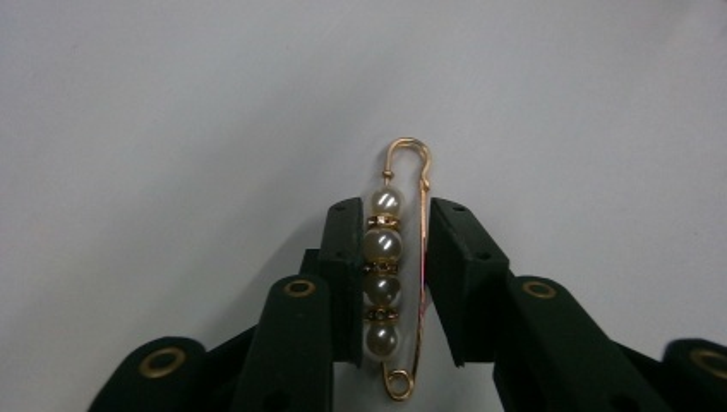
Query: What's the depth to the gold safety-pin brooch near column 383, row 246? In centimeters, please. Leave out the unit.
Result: 9.5
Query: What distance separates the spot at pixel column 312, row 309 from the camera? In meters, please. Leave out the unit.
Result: 0.066
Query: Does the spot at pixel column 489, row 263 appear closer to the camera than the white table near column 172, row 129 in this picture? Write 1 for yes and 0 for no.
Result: 1
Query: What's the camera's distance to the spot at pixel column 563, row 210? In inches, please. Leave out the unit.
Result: 4.7
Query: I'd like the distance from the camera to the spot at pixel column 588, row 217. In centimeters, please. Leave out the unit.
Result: 12.0
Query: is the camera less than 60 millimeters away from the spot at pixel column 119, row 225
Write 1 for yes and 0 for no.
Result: 0
